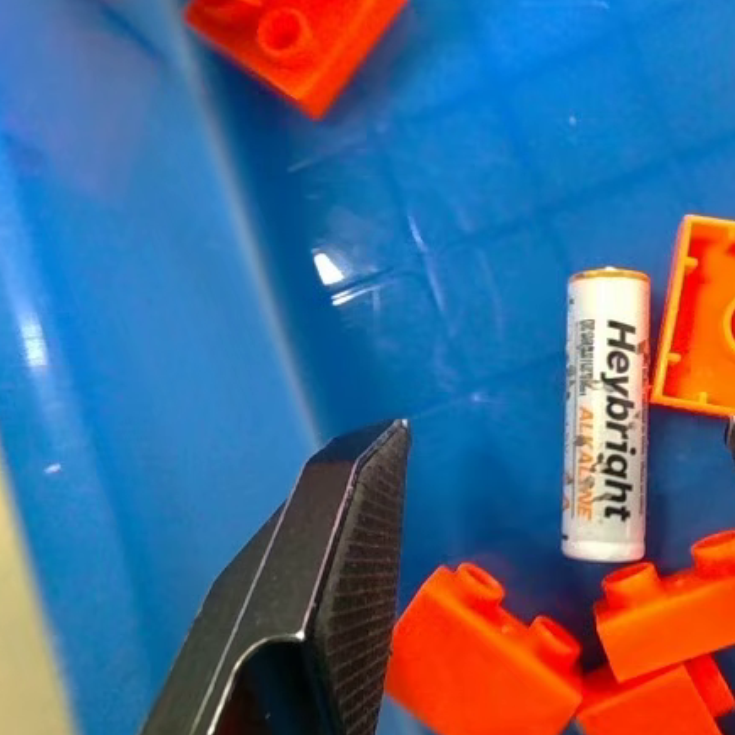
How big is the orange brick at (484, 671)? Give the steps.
Physical size ≈ 3.0 cm
Edge pixels: (405, 613), (563, 729)
Apparent size = √((563 − 405)² + (729 − 613)²) = 196 px
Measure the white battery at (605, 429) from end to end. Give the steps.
Physical size ≈ 5.0 cm
Edge pixels: (603, 561), (609, 267)
Apparent size = √((609 − 603)² + (561 − 267)²) = 294 px
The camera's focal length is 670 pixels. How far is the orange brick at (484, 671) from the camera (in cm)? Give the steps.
Depth = focal length × physical size / apparent size = 670 × 3.0 / 196 = 10.3 cm
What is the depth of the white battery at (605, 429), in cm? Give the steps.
Depth = focal length × physical size / apparent size = 670 × 5.0 / 294 = 11.4 cm
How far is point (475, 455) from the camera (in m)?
0.13
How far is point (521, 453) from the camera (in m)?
0.13
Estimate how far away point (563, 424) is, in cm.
12.8
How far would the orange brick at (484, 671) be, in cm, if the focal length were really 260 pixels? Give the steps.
Depth = focal length × physical size / apparent size = 260 × 3.0 / 196 = 4.0 cm
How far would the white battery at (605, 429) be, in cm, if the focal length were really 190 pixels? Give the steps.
Depth = focal length × physical size / apparent size = 190 × 5.0 / 294 = 3.2 cm
